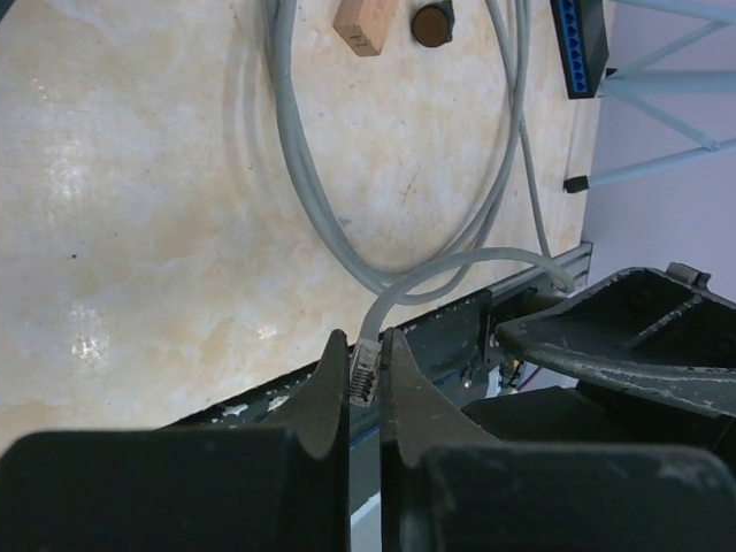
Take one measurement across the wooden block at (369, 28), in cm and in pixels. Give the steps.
Physical size ~ 2.9 cm
Edge pixels: (335, 28), (389, 28)
Size in pixels = 389 - 335 = 54 px
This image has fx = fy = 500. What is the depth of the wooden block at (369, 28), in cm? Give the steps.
Depth = focal length * physical size / size in pixels = 500 * 2.9 / 54 = 26.9 cm
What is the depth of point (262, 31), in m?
0.214
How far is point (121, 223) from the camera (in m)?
0.180
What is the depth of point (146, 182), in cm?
18.5
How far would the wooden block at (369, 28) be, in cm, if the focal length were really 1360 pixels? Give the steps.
Depth = focal length * physical size / size in pixels = 1360 * 2.9 / 54 = 73.0 cm
